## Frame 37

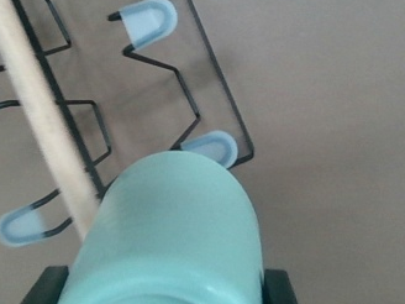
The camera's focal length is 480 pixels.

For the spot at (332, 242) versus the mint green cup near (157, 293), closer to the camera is the mint green cup near (157, 293).
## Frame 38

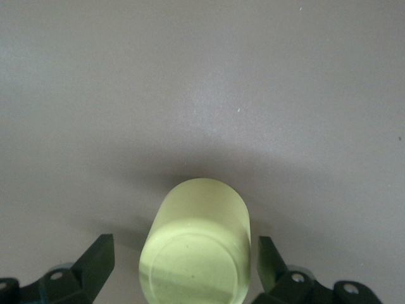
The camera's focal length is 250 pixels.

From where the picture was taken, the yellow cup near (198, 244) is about 11.5 cm away.
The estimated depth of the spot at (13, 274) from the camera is 21.1 cm.
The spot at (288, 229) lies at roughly 19.5 cm from the camera.
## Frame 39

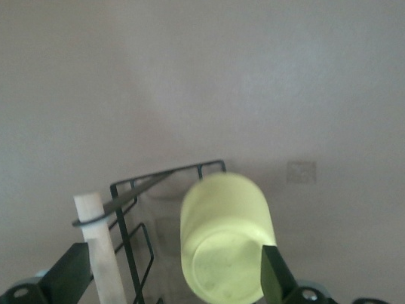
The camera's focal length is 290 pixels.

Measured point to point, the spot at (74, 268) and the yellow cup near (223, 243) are 7.7 cm apart.
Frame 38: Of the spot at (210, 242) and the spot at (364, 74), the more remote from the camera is the spot at (364, 74).
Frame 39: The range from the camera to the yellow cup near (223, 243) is 16.4 cm.
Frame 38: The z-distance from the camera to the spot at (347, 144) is 19.1 cm.
